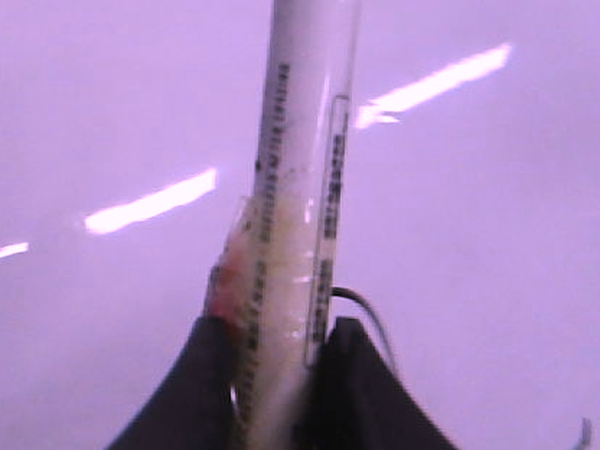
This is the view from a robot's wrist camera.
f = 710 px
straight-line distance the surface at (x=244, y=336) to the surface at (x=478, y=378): 22cm.
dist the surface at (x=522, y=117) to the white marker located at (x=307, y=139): 24cm.
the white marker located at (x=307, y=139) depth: 10cm.
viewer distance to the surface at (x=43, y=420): 22cm.
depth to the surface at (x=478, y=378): 30cm.
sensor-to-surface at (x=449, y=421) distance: 30cm.
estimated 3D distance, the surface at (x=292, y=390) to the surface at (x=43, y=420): 15cm.
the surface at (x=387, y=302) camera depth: 28cm.
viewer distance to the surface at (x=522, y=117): 31cm.
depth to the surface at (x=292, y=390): 10cm.
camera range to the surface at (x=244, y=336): 10cm.
